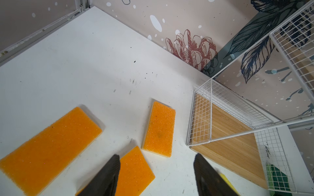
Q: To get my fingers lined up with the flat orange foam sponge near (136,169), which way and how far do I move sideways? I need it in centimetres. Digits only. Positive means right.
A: -3.8
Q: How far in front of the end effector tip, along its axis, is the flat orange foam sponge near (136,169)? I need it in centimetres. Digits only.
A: 7.2
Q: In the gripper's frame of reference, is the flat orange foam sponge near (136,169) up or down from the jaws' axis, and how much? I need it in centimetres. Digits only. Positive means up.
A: -13.1
